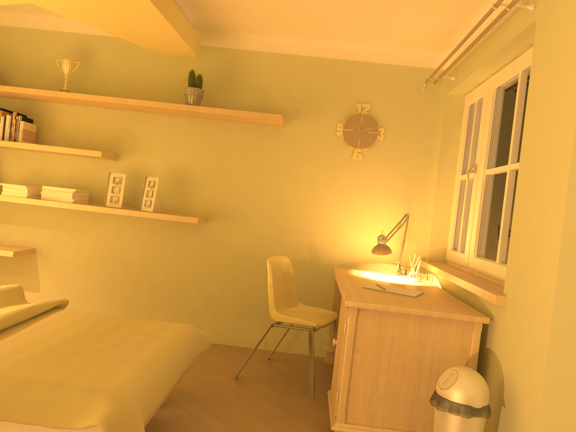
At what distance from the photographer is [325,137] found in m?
3.84

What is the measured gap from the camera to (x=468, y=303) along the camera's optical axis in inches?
108

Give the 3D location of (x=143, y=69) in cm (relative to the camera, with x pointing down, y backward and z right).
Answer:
(-115, -390, -113)

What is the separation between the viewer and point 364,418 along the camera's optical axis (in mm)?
2402

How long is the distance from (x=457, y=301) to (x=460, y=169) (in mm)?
1260

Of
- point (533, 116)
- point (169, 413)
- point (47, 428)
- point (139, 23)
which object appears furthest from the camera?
point (139, 23)

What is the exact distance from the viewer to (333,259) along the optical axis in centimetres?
385

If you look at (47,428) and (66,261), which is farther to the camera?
(66,261)

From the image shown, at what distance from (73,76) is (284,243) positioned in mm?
2115

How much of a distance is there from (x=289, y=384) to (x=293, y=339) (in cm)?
69

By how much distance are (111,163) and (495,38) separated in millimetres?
2848

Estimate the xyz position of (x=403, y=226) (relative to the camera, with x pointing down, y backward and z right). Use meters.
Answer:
(0.08, -3.83, 0.88)

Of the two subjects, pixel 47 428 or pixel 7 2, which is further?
pixel 7 2

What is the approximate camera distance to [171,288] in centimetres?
392

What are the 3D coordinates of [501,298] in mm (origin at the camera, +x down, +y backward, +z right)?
(370, -2239, 958)

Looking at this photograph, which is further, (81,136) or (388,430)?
(81,136)

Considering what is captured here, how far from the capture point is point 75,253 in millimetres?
3948

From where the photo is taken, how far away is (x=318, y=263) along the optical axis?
12.7 ft

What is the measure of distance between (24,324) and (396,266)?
8.35 ft

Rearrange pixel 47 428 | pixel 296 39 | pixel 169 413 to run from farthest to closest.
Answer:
1. pixel 296 39
2. pixel 169 413
3. pixel 47 428

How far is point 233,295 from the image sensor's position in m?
3.89

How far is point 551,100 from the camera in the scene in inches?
79.6

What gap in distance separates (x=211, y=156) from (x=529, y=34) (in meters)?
2.33
